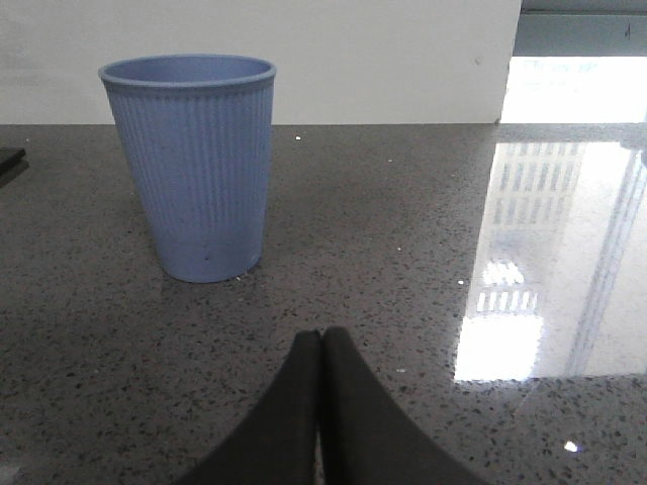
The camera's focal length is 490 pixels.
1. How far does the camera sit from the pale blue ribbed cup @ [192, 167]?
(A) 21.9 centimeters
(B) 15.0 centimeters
(A)
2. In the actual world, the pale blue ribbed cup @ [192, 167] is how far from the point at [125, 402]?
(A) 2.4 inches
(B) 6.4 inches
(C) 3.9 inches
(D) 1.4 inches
(C)
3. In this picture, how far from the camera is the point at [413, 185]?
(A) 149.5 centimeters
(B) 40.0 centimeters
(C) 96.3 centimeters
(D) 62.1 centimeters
(B)
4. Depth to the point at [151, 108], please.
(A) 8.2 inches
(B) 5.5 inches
(A)
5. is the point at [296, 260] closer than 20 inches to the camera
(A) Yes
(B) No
(A)
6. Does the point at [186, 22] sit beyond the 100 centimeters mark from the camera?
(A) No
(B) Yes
(A)
